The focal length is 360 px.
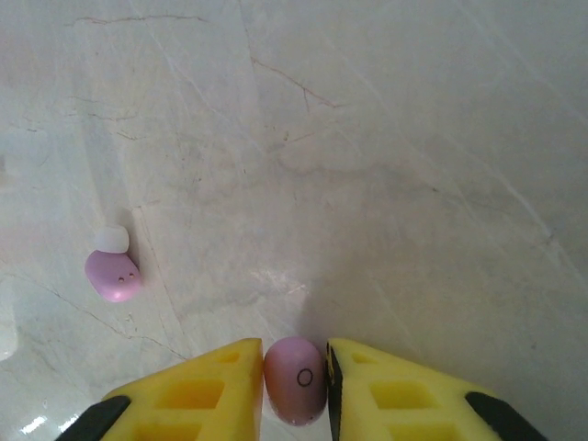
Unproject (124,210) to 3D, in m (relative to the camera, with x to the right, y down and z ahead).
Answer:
(-0.061, -0.004, 0.133)

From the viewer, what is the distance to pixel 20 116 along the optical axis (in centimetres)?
16.6

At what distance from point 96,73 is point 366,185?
108mm

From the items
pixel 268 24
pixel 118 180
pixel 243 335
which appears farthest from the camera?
pixel 118 180

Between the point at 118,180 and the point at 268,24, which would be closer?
the point at 268,24

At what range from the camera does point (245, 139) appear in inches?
3.77

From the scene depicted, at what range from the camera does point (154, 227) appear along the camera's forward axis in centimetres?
12.5

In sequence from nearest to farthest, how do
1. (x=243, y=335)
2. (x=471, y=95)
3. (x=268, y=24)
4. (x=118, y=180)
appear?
(x=471, y=95) < (x=268, y=24) < (x=243, y=335) < (x=118, y=180)

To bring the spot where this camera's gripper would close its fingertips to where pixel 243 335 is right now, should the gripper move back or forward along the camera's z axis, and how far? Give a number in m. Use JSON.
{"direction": "forward", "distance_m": 0.018}

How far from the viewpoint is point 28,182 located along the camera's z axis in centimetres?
17.5

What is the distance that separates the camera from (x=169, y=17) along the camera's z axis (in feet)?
0.336

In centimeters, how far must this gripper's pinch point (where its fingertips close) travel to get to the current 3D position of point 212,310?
3.6

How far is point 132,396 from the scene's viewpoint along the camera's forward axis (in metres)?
0.064

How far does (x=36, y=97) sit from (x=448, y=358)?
0.601 ft

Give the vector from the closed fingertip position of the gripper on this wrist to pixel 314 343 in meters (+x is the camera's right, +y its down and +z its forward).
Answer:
(0.005, -0.003, 0.003)

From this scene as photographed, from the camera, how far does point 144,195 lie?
0.409ft

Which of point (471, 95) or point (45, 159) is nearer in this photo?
point (471, 95)

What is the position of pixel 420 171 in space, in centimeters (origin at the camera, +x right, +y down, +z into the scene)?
(2.6, -1.0, 7.3)

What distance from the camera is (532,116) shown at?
0.200ft

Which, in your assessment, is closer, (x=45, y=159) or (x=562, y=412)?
(x=562, y=412)

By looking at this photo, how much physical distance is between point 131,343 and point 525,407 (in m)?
0.137

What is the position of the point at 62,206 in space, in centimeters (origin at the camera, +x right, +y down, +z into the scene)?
(-10.2, -0.7, 16.0)

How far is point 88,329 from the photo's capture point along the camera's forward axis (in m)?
0.168

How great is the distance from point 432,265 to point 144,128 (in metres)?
0.097

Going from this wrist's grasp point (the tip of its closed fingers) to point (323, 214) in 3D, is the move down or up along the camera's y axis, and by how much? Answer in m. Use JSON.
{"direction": "up", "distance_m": 0.037}

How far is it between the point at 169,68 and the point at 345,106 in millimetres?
59

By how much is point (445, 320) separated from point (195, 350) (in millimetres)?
86
